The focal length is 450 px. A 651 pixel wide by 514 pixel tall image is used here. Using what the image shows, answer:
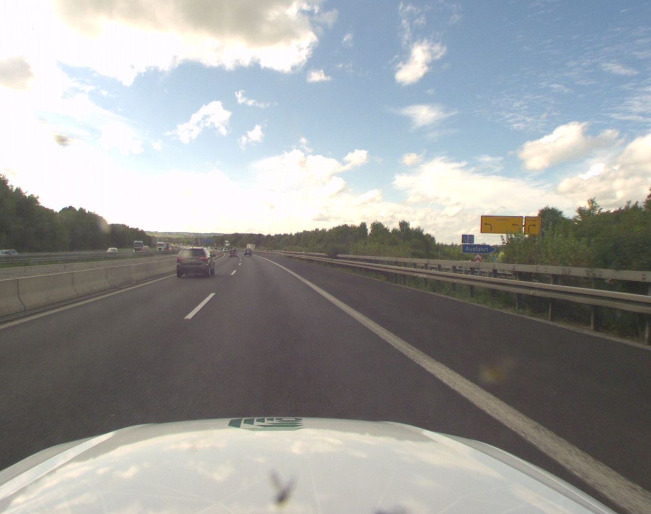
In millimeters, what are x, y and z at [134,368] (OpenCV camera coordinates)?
(-2498, 1430, 5557)

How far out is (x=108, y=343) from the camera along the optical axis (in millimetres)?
7059

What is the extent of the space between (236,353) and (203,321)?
3.41m

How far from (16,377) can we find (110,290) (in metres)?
12.6

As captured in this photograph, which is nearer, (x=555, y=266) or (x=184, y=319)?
(x=184, y=319)

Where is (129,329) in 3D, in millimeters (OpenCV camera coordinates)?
(-3900, 1416, 8429)

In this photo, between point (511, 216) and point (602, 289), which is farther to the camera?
point (511, 216)

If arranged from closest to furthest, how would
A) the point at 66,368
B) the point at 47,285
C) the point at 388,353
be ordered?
the point at 66,368
the point at 388,353
the point at 47,285

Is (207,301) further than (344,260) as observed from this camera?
No

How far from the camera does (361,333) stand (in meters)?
8.36

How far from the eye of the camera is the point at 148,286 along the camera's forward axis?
18811 mm

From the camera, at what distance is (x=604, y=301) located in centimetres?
955

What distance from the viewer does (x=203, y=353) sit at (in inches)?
259

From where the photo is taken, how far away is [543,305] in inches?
482

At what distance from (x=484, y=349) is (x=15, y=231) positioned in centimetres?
8308

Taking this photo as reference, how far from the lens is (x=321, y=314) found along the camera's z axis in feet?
35.7

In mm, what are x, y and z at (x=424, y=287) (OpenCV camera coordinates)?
(3700, 1154, 18695)

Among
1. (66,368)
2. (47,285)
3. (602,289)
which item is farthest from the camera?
(47,285)

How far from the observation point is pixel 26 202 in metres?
72.5

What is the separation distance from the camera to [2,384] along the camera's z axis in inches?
189

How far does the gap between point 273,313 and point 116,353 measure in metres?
4.68

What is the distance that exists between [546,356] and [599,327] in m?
4.29

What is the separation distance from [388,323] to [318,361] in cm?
347
